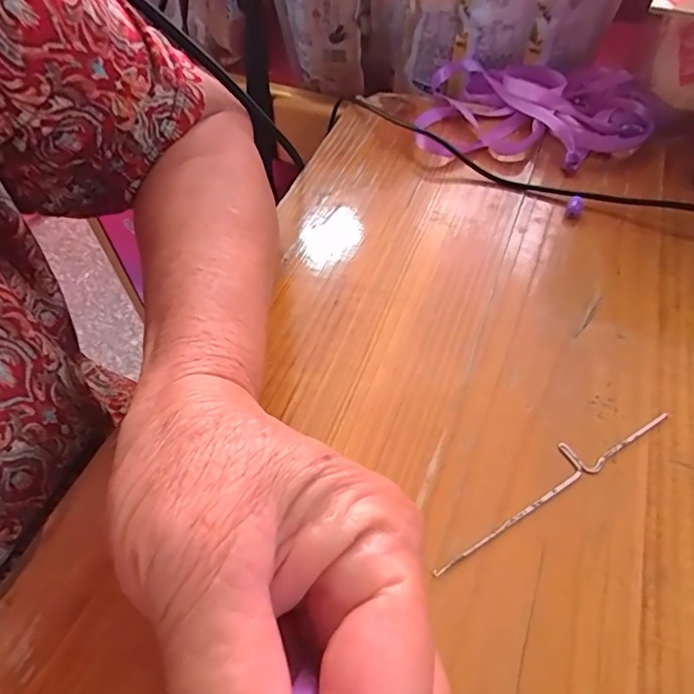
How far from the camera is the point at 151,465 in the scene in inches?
4.68

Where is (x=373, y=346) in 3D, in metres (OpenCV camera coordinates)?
(0.013, 0.000, 0.253)

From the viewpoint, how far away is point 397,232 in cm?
30.7

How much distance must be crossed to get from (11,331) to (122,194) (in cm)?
8.4

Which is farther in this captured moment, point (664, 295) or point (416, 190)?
point (416, 190)

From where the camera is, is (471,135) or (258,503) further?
(471,135)

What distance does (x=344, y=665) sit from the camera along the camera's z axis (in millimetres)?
97

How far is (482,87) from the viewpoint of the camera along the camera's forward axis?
395 mm

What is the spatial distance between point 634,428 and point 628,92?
10.90 inches

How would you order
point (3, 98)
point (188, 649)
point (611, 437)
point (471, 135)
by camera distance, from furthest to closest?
point (471, 135) → point (611, 437) → point (3, 98) → point (188, 649)

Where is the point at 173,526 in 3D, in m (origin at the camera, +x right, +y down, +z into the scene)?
(-0.035, 0.036, 0.104)

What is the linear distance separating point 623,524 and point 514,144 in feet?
0.827

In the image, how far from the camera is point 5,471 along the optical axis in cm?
22.8

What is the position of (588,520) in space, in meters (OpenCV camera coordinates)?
(0.093, 0.067, 0.199)

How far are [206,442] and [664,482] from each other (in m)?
0.186

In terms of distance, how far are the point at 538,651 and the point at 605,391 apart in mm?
115

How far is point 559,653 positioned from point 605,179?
0.908 feet

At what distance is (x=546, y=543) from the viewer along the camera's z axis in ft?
0.632

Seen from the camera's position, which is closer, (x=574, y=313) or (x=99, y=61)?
(x=99, y=61)

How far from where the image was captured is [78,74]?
0.671 feet

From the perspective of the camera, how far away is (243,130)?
26.8cm

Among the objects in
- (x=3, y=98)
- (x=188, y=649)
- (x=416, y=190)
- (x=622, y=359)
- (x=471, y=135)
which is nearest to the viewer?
(x=188, y=649)

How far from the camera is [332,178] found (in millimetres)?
340
